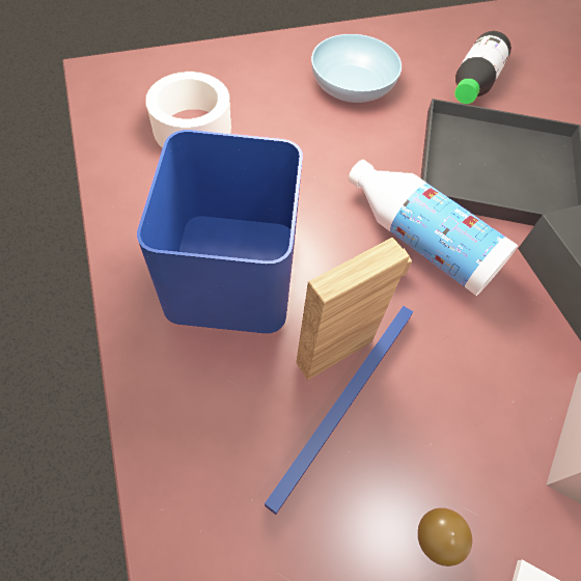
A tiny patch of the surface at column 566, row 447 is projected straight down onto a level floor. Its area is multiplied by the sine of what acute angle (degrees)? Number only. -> 0
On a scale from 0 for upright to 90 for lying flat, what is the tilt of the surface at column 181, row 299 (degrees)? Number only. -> 0
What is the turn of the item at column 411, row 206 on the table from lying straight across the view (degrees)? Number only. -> 44
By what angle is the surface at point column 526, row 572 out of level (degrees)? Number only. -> 0
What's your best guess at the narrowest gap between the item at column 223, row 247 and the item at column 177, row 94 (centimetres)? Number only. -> 9.8
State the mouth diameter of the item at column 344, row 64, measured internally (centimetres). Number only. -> 12.1
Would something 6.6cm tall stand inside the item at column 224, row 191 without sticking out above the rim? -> Yes.
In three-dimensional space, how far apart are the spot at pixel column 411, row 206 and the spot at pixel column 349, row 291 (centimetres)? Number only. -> 20.9
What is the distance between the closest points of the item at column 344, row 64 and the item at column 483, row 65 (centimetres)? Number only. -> 7.9
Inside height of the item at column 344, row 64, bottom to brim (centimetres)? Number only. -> 3.5
